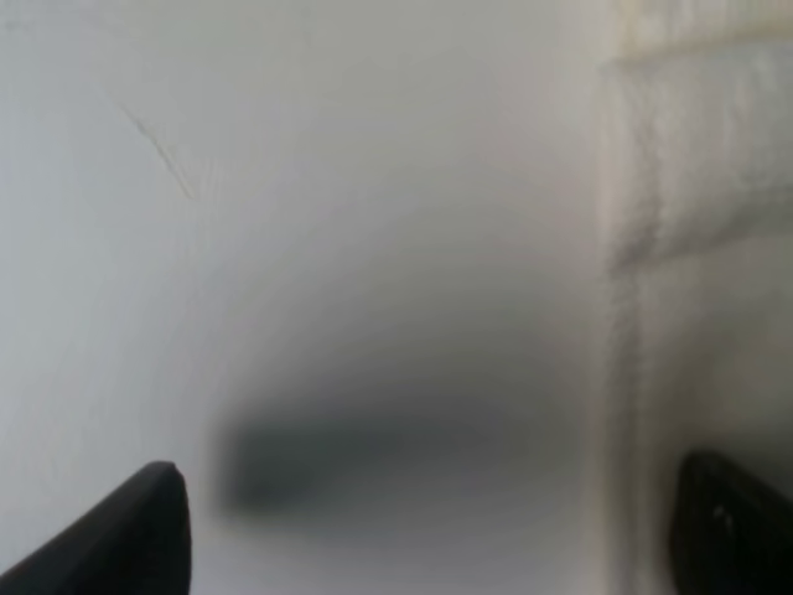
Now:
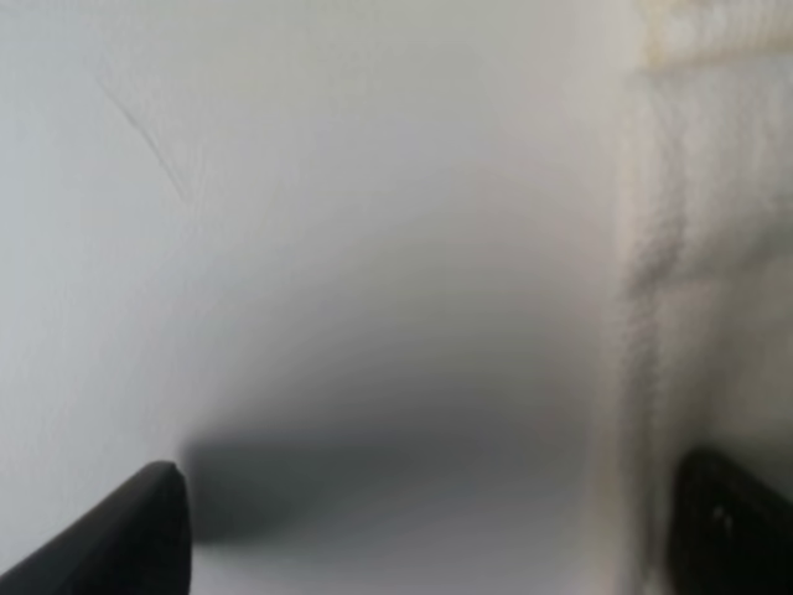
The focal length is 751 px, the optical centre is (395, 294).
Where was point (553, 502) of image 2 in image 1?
[547, 482]
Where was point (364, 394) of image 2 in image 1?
[362, 381]
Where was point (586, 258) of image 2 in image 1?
[569, 242]
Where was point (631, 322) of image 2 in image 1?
[614, 303]
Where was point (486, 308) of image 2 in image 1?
[475, 293]
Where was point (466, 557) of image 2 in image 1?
[465, 538]
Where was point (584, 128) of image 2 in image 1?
[561, 118]
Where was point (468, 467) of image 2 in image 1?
[464, 450]
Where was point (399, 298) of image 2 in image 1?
[392, 286]
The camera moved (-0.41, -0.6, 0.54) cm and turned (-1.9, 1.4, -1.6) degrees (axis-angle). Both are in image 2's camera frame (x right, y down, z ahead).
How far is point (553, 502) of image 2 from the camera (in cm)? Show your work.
Match in image 1: (547, 482)
Lens distortion: small
Corrected for the turn = (547, 482) rotated by (1.9, -1.4, 1.6) degrees = (522, 459)
Disparity in y = 459 - 502 = -43 px
Pixels from centre = 459 - 294 = 165 px
Depth = (focal length * move down - pixels from centre * move ahead) / disparity = (751 * (-0.6) - 165 * 0.54) / (-43) = (-450.6 - 89.1) / (-43) = -539.7 / (-43) = 12.6 cm
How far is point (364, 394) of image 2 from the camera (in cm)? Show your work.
Match in image 1: (362, 381)
Lens distortion: small
Corrected for the turn = (362, 381) rotated by (1.9, -1.4, 1.6) degrees = (342, 355)
Disparity in y = 355 - 394 = -39 px
Pixels from centre = 355 - 294 = 61 px
Depth = (focal length * move down - pixels from centre * move ahead) / disparity = (751 * (-0.6) - 61 * 0.54) / (-39) = (-450.6 - 32.94) / (-39) = -483.54 / (-39) = 12.4 cm
